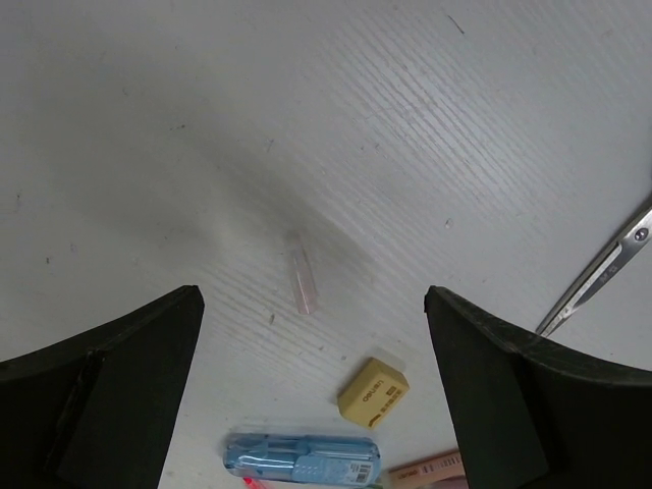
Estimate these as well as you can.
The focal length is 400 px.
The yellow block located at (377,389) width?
0.9 in or so.

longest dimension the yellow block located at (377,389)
Around 1.3 in, longest side.

